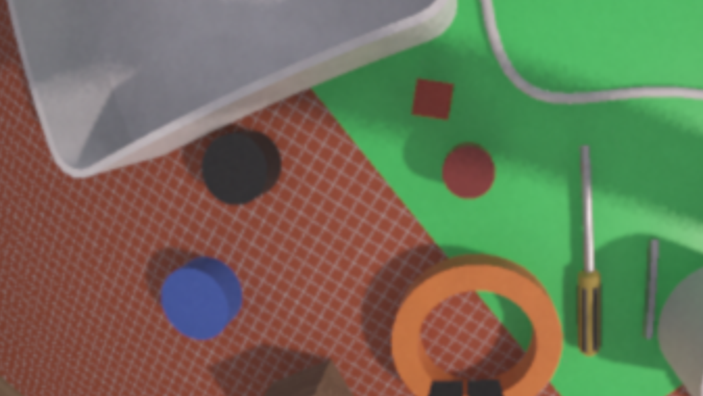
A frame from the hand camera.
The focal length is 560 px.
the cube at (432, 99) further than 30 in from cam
no

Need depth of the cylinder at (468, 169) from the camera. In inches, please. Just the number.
12.2

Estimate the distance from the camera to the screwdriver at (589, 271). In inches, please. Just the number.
12.7

